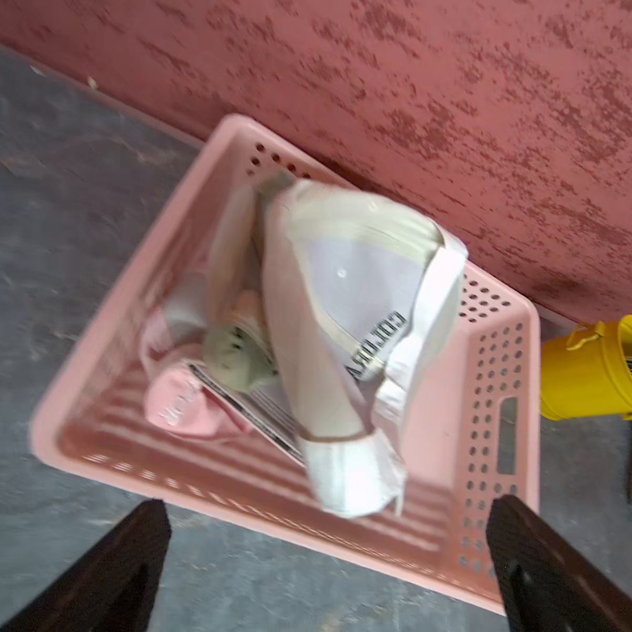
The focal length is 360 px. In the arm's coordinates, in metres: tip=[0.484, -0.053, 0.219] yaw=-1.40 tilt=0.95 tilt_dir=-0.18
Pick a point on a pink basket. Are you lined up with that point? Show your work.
Pink basket: pixel (235, 481)
Going straight down, the gripper lands at: (223, 491)
Offset right in the image ≈ 0.017 m
Offset up in the image ≈ 0.004 m
Image right, in the arm's axes = (cos(yaw), sin(yaw)) = (cos(-1.40), sin(-1.40)) = (0.170, -0.985)
Image up, in the arm's axes = (-sin(yaw), cos(yaw)) = (0.985, 0.170)
Move = offset right · image right + offset up · image up = 0.017 · (0.170, -0.985) + 0.004 · (0.985, 0.170) = (0.007, -0.016) m
Target = tip + move = (0.484, -0.053) + (0.007, -0.016) = (0.491, -0.069) m
Distance to move = √(0.007² + (-0.016)²) = 0.017 m
Lined up (within 0.02 m)? 0.017 < 0.02, so yes
